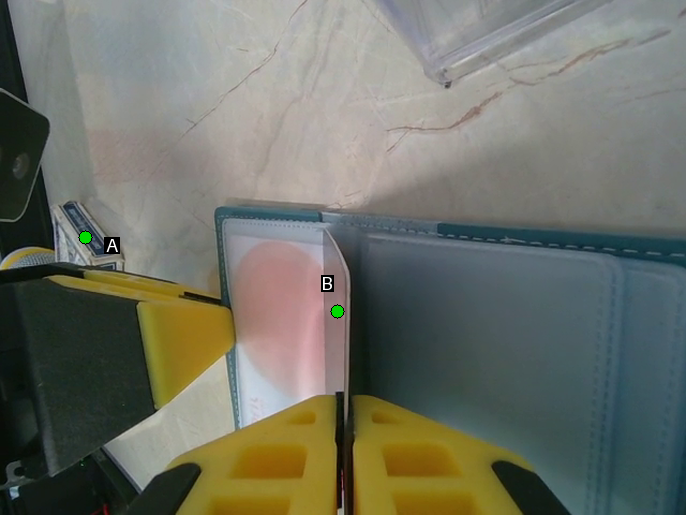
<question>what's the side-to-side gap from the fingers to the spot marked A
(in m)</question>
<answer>Left by 0.169 m.</answer>
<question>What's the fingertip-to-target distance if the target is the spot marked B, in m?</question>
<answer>0.037 m.</answer>
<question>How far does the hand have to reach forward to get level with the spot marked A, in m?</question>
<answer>0.186 m.</answer>
